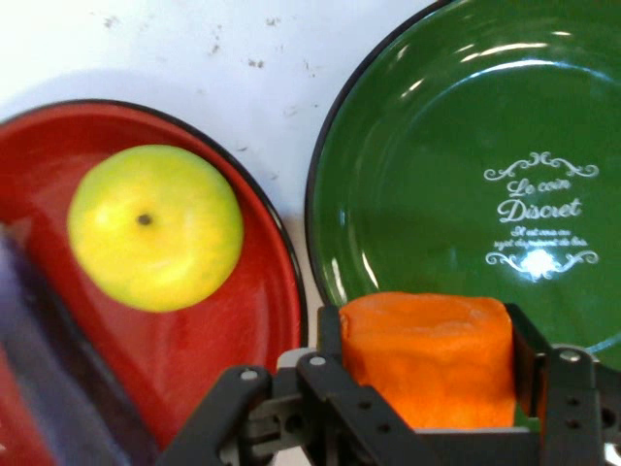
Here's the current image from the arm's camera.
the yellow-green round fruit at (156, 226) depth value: 269 mm
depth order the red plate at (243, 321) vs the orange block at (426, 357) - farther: the red plate
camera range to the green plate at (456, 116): 310 mm
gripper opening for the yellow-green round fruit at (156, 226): 78 mm
